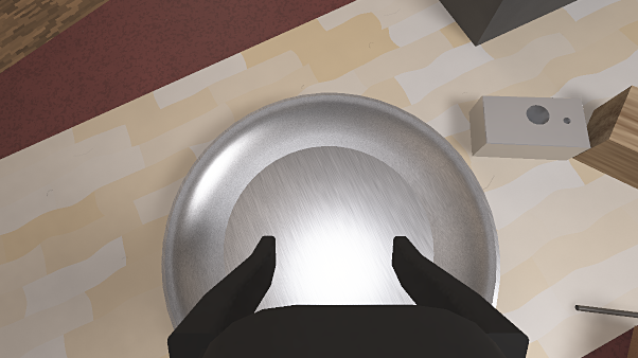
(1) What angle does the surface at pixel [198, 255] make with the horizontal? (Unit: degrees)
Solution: About 28°
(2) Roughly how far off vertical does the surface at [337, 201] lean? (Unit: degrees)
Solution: About 90°
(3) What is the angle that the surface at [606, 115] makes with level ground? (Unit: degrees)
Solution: About 90°
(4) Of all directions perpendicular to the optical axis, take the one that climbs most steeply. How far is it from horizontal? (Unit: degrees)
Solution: About 18°
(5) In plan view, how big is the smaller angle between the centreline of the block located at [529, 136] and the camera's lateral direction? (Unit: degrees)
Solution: About 4°
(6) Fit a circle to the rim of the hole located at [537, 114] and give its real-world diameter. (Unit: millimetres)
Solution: About 15 millimetres
